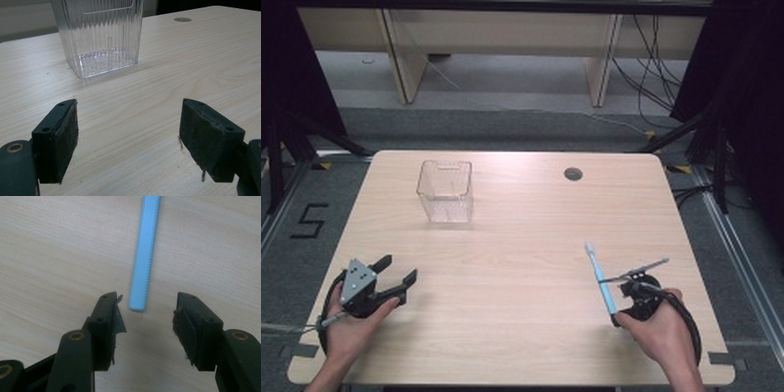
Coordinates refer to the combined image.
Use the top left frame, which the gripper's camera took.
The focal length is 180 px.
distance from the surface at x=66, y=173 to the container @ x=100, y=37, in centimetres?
It's about 16.3 cm.
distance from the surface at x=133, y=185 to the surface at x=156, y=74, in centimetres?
It's about 16.7 cm.
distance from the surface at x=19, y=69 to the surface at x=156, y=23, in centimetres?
It's about 35.1 cm.
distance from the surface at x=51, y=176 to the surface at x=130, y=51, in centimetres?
It's about 21.9 cm.
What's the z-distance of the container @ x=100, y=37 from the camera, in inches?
Close to 8.8 in.
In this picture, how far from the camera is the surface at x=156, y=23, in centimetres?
Depth: 46.9 cm.
